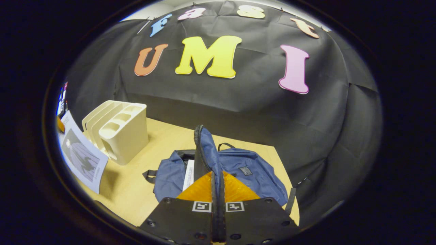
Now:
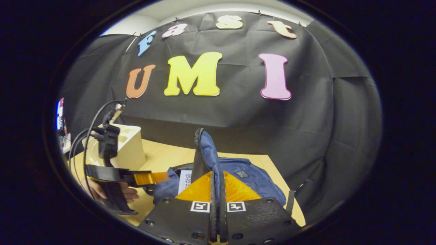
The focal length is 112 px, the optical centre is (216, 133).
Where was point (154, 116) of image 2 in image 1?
[162, 94]
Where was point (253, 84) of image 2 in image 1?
[272, 73]
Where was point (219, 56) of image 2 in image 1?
[238, 41]
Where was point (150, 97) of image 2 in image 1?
[159, 75]
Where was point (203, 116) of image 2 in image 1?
[215, 98]
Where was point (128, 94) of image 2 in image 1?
[136, 71]
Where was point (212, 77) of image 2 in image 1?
[228, 60]
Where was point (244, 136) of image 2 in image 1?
[254, 124]
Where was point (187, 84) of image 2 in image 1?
[201, 64]
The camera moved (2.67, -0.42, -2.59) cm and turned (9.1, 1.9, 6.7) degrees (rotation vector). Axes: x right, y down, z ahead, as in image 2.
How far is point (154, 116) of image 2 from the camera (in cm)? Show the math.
Match in image 1: (162, 94)
Lens distortion: too large to triangulate
Depth by eye ≈ 64.4 cm
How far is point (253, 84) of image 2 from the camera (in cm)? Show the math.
Match in image 1: (272, 73)
Lens distortion: too large to triangulate
Depth by eye ≈ 48.5 cm
